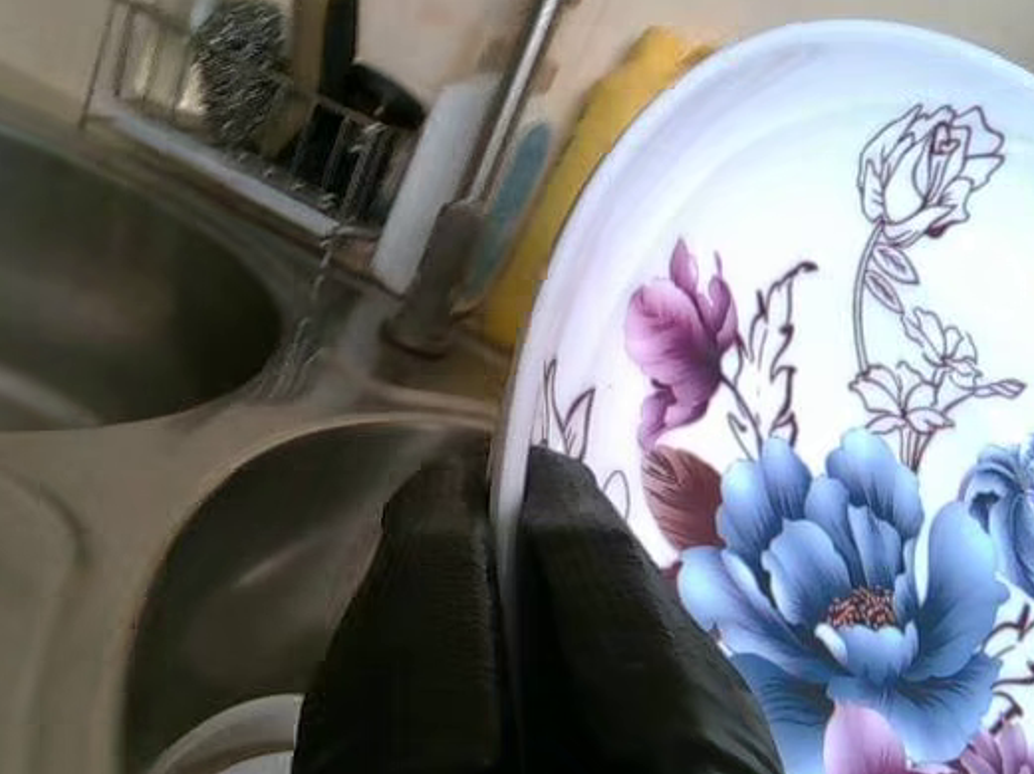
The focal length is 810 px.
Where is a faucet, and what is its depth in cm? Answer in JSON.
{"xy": [423, 324], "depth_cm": 40.5}
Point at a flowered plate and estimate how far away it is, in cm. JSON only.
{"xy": [788, 348], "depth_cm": 13.8}
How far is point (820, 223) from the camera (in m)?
0.138
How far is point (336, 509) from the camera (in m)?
0.303
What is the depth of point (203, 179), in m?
0.494
